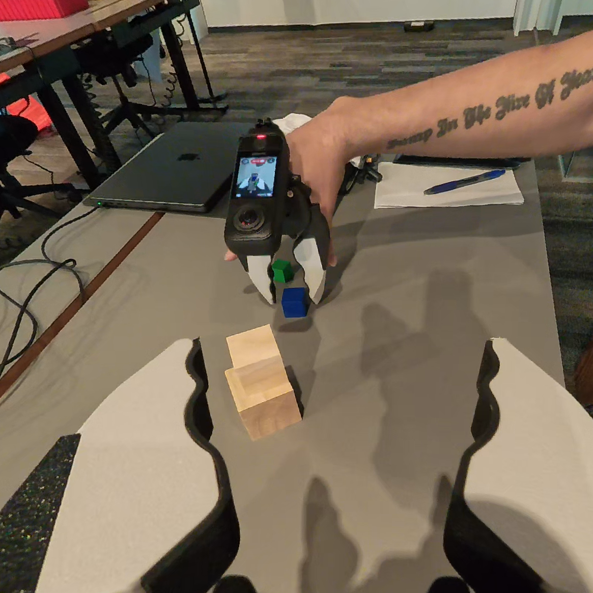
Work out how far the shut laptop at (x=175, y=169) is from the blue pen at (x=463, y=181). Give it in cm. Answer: 50.1cm
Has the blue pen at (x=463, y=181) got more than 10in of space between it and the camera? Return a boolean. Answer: true
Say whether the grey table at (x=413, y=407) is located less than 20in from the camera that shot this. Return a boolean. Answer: true
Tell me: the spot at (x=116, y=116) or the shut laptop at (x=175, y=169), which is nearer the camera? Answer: the shut laptop at (x=175, y=169)
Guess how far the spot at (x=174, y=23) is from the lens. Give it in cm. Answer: 505.4cm
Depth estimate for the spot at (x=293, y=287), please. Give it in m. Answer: 0.538m
